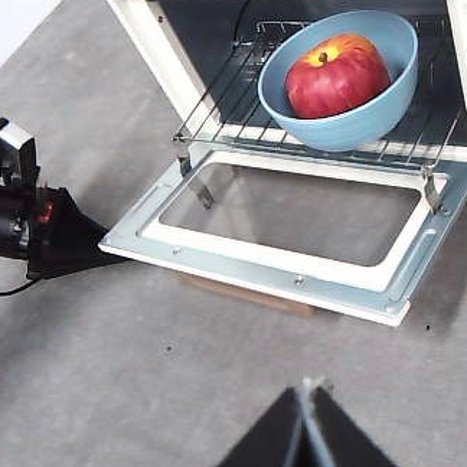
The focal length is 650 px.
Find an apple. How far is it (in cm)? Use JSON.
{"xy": [339, 74], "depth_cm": 44.5}
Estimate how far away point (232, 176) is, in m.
0.653
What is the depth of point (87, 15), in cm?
98.2
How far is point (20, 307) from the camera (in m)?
0.642
